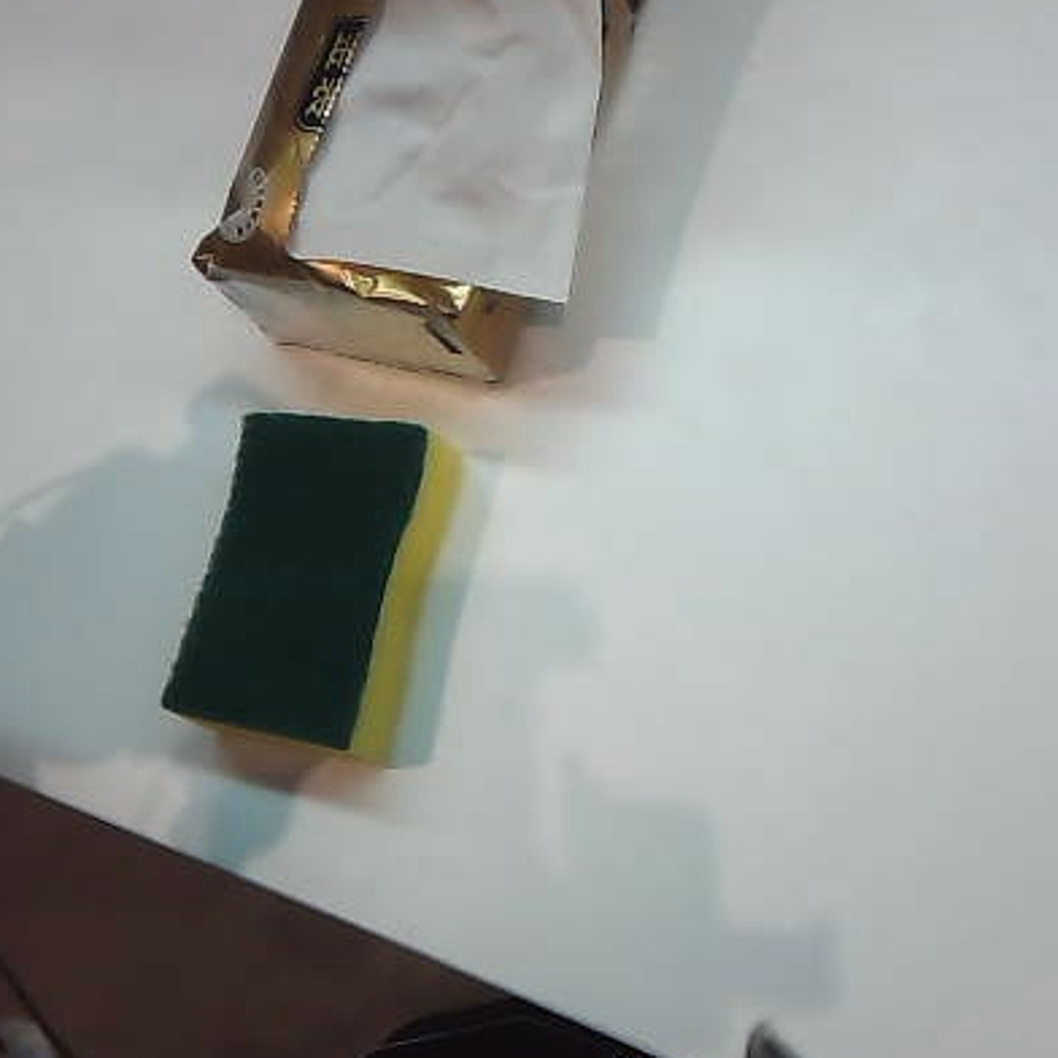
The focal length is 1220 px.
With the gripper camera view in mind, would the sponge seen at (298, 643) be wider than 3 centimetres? Yes.
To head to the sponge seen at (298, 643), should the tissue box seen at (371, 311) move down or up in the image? Down.
